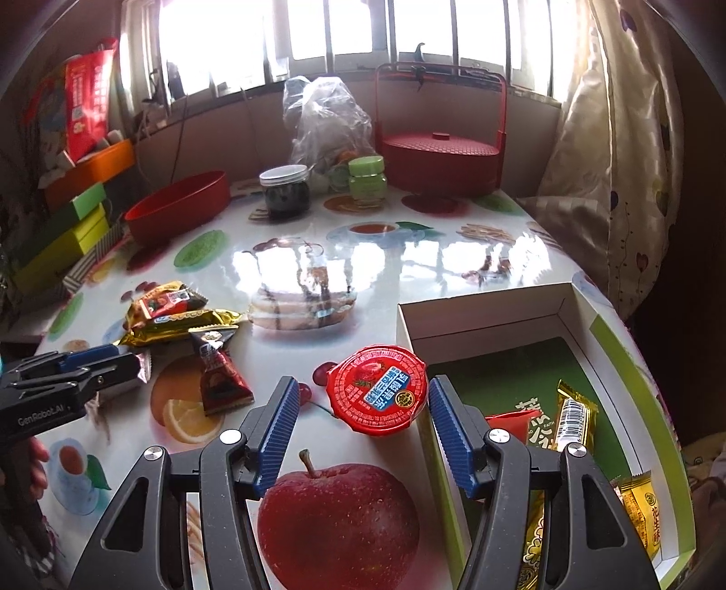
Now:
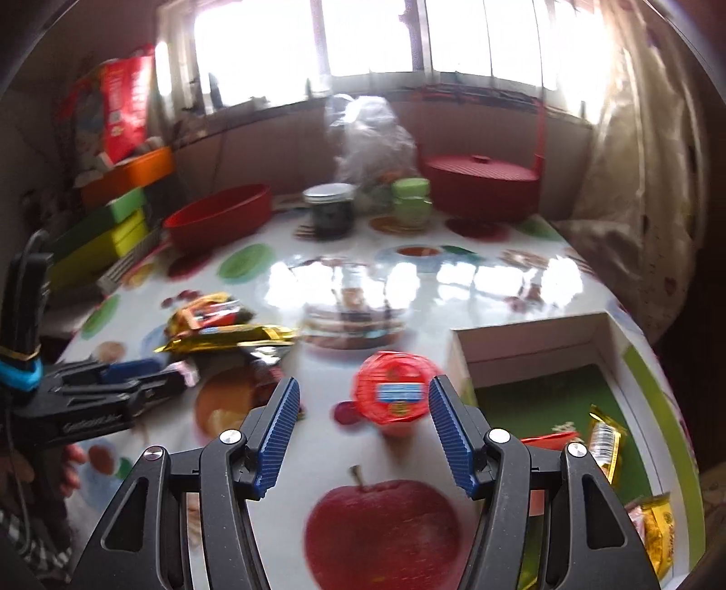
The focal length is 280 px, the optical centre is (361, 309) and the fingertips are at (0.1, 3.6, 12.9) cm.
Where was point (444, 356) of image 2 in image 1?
[395, 332]
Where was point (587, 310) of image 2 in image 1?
[550, 281]
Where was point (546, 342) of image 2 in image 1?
[505, 315]
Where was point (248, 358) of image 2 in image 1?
[197, 344]
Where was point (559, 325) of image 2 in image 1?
[519, 297]
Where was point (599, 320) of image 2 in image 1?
[563, 292]
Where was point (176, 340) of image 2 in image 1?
[131, 331]
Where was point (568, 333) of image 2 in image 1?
[530, 306]
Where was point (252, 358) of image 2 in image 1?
[200, 344]
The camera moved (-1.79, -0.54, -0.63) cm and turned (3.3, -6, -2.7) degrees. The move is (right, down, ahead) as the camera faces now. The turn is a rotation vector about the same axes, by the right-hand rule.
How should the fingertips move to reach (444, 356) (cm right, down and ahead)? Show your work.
In image 1: (395, 332)
Lens distortion: too large to triangulate
Estimated depth ≈ 20.2 cm
Right of the camera ≈ 6.2 cm
Down from the camera ≈ 3.5 cm
From the fingertips = (right, down, depth) - fingertips = (6.2, 3.5, 20.2) - (0.1, 3.6, 12.9) = (6.1, -0.1, 7.3) cm
Is that point where the fingertips would close? no
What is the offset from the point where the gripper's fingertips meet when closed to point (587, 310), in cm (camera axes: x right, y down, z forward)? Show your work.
In image 1: (550, 281)
Lens distortion: too large to triangulate
Estimated depth ≈ 21.7 cm
Right of the camera ≈ 23.1 cm
Down from the camera ≈ 0.1 cm
From the fingertips = (right, down, depth) - fingertips = (23.1, 0.1, 21.7) - (0.1, 3.6, 12.9) = (23.0, -3.5, 8.8) cm
Is that point where the fingertips would close? no
